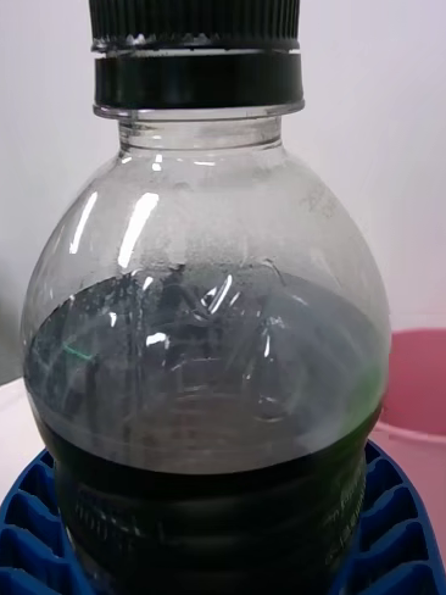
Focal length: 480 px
In terms of distance to the camera, which is greater: the spot at (65, 116) or the spot at (441, 66)?
spot at (65, 116)

For the spot at (439, 51) and the spot at (49, 46), which is farther from the camera?
spot at (49, 46)

distance from camera to the spot at (422, 172)? Answer in m. Round it. Just the number.
0.40

How far is the spot at (439, 51) from the spot at (65, 116)? Answer in m. Round it. Just the number.
0.71

What is the direct line distance between the spot at (422, 172) and the spot at (441, 66)? Answer in m. Round it. Just the number.
0.08

how much deeper in the frame is the spot at (76, 170) than the spot at (412, 46)
Answer in m. Round it. Just the number.
0.54

Give the 3D distance separating the spot at (49, 46) and the spot at (412, 46). Answer in m. Round it. Just the number.
0.71

